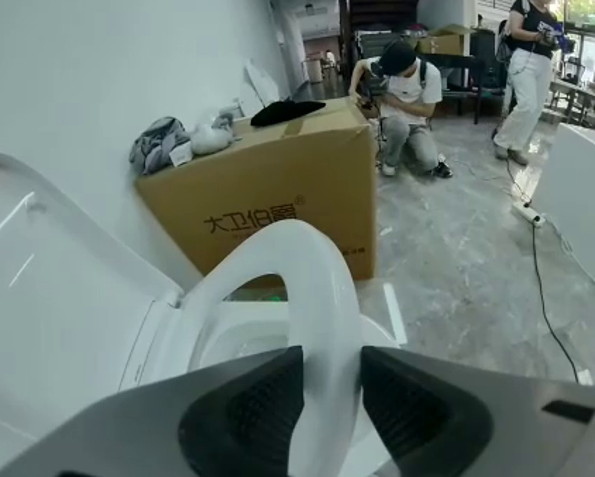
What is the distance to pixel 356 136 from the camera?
1.704 feet

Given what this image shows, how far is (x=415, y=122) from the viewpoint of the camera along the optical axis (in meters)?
1.31

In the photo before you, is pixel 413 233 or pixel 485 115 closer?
pixel 413 233

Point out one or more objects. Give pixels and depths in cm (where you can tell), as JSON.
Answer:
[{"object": "toilet seat", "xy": [305, 287]}, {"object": "cardboard box", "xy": [274, 195], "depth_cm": 67.5}]

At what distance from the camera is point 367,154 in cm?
55.1

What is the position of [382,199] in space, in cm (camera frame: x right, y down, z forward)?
(57.8, -26.9, 136.9)

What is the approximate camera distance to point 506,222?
926mm

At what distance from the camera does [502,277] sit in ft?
2.38

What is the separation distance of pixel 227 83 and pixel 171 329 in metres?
1.72

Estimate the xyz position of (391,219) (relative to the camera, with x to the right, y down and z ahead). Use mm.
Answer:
(563, -117, 1205)

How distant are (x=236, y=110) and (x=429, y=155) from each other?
52.07 inches

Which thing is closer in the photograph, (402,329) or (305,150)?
(305,150)

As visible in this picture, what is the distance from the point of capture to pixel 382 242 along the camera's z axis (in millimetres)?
1096

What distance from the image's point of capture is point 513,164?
4.296ft

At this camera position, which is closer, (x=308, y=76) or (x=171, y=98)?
(x=171, y=98)

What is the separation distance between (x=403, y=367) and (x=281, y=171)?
608 mm

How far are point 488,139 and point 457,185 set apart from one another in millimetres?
1355

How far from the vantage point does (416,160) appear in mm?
1419
